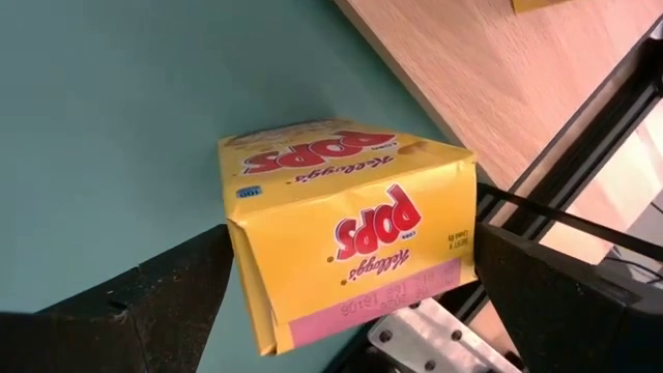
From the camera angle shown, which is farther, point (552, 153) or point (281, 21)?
point (552, 153)

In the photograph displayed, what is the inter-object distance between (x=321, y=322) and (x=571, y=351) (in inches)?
2.45

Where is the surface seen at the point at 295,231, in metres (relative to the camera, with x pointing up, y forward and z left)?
(-0.012, 0.093, 0.009)

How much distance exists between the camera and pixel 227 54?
18.3 centimetres

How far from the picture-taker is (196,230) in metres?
0.202

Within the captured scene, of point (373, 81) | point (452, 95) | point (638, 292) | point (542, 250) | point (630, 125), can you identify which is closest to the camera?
point (638, 292)

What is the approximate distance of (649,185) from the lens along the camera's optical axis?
0.329m

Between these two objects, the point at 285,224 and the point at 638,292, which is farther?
the point at 285,224

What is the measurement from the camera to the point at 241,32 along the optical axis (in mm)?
182

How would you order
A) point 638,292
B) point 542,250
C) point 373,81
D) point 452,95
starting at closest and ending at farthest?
1. point 638,292
2. point 542,250
3. point 452,95
4. point 373,81

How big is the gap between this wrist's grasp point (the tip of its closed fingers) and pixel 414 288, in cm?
2.3

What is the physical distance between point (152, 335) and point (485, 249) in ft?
0.293

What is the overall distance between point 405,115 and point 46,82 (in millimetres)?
198

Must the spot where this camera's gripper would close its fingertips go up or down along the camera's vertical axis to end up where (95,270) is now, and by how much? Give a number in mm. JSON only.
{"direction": "down", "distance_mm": 29}

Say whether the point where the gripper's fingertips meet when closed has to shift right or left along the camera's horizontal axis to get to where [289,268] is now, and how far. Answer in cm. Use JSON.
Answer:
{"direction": "left", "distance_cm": 2.2}

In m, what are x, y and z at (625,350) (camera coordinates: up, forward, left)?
(-0.029, 0.059, -0.052)

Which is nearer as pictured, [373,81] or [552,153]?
[373,81]

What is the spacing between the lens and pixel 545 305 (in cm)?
7.7

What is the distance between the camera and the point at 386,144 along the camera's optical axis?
0.134 m

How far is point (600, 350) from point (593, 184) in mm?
303

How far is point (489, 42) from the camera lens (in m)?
0.179

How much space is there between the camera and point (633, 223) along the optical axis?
364mm

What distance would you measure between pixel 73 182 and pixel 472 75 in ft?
0.723

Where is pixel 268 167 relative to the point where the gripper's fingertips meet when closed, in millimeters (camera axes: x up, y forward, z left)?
(26, 20, 33)

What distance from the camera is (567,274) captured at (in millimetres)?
71

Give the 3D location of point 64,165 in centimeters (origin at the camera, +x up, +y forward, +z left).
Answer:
(1.1, 17.2, 13.6)

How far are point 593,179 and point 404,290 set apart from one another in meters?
0.288
